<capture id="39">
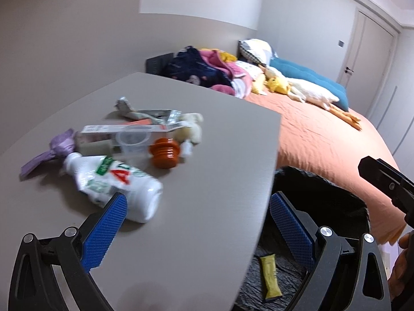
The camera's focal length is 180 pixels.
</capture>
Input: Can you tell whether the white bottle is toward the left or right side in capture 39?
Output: Left.
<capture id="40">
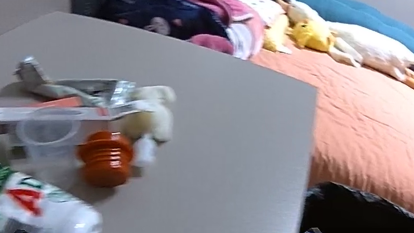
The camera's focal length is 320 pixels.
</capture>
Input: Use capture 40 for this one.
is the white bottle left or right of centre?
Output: Left.
